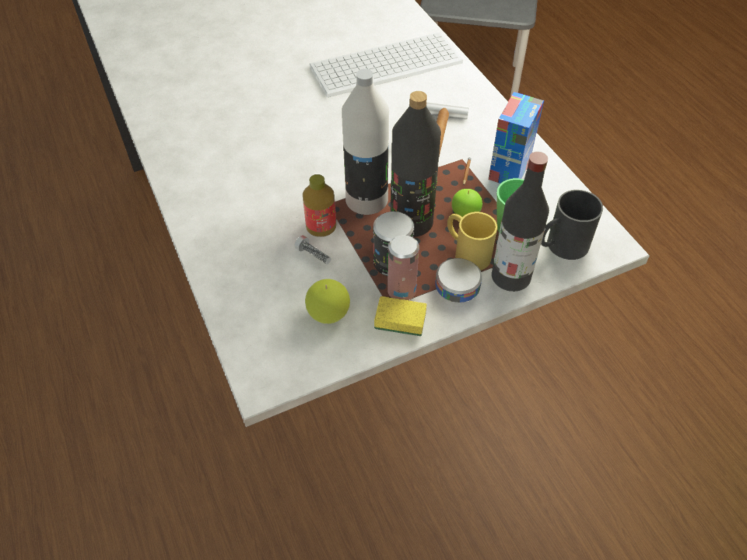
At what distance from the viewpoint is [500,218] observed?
4.641 ft

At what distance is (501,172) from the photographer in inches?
59.78

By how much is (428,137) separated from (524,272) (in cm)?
30.2

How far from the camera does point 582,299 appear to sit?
248.5 cm

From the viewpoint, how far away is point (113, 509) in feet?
6.687

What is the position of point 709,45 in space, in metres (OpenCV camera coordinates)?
(1.568, -1.095, 3.389)

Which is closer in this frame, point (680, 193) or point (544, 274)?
point (544, 274)

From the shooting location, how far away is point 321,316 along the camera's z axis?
4.194ft

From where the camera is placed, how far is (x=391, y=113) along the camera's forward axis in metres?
1.689

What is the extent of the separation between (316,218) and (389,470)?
97.9 centimetres

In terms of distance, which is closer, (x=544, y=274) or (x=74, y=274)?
(x=544, y=274)

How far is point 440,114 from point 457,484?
3.474 feet

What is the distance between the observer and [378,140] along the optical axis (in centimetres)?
134.1

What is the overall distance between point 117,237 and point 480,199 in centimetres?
167.9

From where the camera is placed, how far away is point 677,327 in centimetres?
240.9

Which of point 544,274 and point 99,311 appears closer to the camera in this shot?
point 544,274

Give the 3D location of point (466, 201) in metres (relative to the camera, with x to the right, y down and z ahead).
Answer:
(0.184, -0.155, 1.436)
